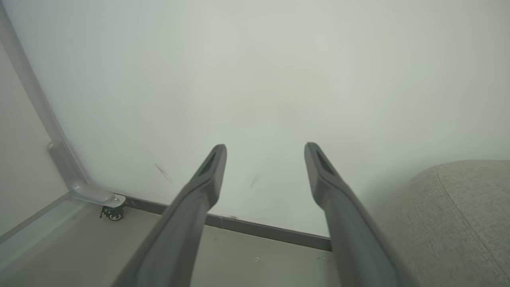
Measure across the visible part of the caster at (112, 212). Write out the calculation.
True span: about 6.2 cm
Endpoints: (101, 212), (123, 212)
Apparent span = 123 - 101 = 22 px
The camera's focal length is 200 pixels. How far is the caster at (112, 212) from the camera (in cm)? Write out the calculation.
Depth = focal length * true span / apparent span = 200 * 6.2 / 22 = 56.4 cm
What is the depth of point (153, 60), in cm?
37.3
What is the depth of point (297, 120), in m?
0.346
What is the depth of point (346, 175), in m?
0.368
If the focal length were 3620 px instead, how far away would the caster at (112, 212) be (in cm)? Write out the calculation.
Depth = focal length * true span / apparent span = 3620 * 6.2 / 22 = 1020.2 cm
